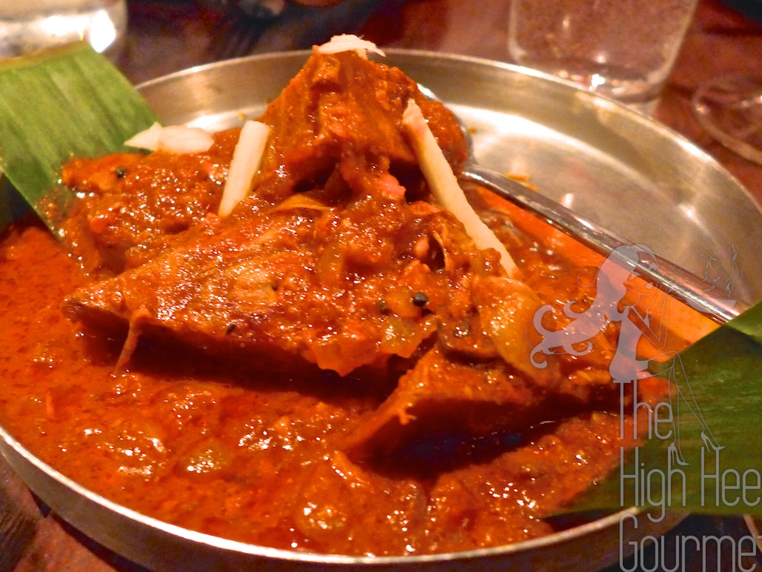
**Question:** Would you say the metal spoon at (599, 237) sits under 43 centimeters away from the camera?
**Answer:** yes

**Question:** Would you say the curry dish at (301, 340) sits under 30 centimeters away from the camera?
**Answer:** yes

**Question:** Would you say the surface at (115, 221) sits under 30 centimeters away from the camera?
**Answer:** yes

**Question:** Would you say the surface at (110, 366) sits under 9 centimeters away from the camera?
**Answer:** no

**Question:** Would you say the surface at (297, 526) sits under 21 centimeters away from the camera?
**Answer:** yes

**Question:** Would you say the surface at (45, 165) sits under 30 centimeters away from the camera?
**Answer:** yes

